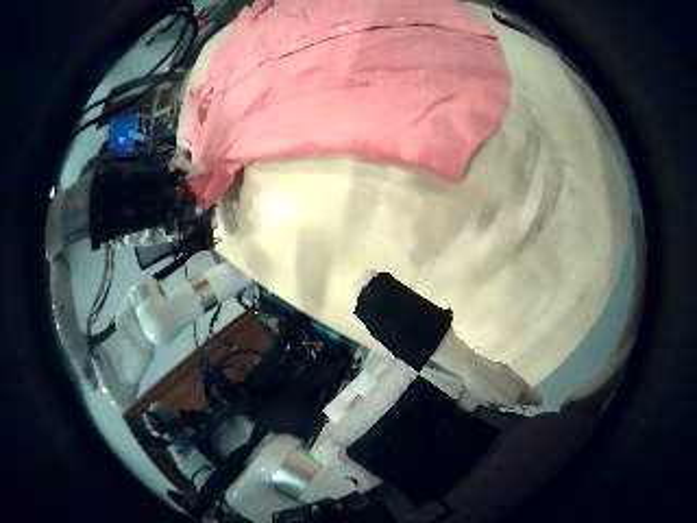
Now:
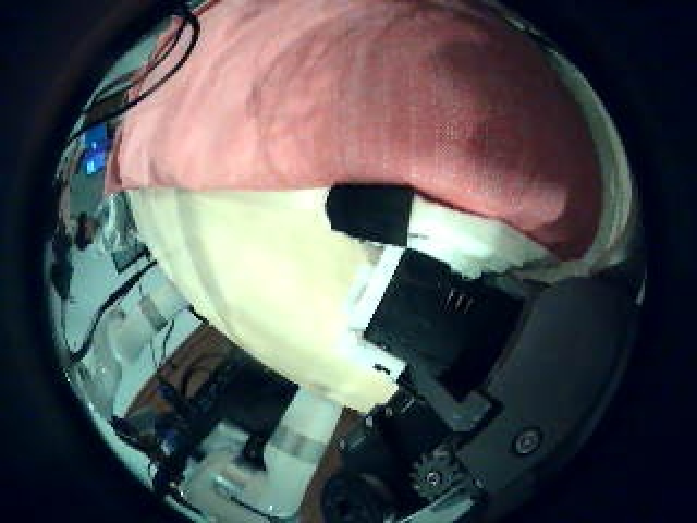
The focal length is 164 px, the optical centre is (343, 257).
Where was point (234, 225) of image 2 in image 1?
[400, 176]
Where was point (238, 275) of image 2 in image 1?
[384, 215]
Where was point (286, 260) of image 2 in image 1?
[436, 195]
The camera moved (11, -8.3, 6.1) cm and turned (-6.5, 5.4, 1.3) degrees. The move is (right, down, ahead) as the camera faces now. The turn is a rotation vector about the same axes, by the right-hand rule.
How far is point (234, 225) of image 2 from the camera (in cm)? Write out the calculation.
Same point in image 1: (400, 176)
Lens distortion: too large to triangulate
Depth ~ 8.9 cm
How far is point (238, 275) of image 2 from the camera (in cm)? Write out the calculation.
Same point in image 1: (384, 215)
Lens distortion: too large to triangulate
Depth ~ 11.6 cm
